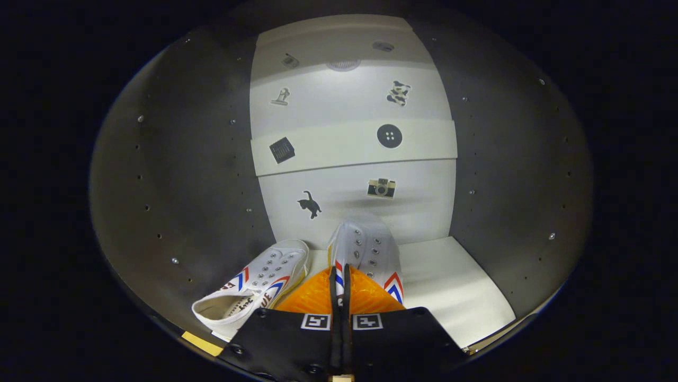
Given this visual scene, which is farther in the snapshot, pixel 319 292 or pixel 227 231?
pixel 227 231

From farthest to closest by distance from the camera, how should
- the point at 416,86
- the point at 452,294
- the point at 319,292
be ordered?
the point at 416,86
the point at 452,294
the point at 319,292

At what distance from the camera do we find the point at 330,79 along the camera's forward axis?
216 millimetres

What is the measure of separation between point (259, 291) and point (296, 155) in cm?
22.2

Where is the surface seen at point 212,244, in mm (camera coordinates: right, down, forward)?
(-148, 60, 148)

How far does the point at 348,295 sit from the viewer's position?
3.72 inches

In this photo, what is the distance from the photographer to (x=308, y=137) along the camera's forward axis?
0.245 metres

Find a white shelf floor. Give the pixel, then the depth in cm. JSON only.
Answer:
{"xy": [449, 286], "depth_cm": 16.3}

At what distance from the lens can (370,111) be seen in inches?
8.99

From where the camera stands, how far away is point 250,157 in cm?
25.2

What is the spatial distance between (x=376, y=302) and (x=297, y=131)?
10.35 inches

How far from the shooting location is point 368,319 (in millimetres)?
63

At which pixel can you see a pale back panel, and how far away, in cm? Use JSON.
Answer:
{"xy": [351, 101], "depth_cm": 22.5}

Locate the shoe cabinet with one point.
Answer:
(175,175)

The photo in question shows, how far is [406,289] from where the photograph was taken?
181 millimetres

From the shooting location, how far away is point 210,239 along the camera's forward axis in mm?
147

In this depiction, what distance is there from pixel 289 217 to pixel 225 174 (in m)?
0.137

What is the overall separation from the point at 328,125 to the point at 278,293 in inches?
10.41

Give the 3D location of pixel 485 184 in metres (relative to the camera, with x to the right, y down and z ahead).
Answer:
(0.188, -0.021, 0.172)

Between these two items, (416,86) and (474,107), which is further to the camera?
(416,86)
